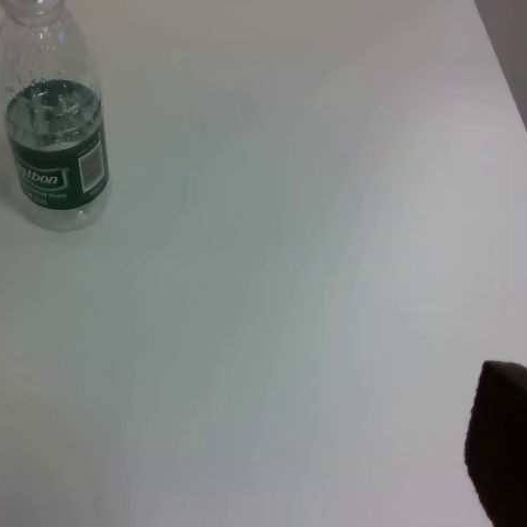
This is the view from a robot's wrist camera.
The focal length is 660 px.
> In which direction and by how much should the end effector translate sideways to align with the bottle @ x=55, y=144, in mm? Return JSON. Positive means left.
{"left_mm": 74}
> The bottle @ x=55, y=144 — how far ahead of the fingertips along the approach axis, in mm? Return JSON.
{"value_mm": 280}
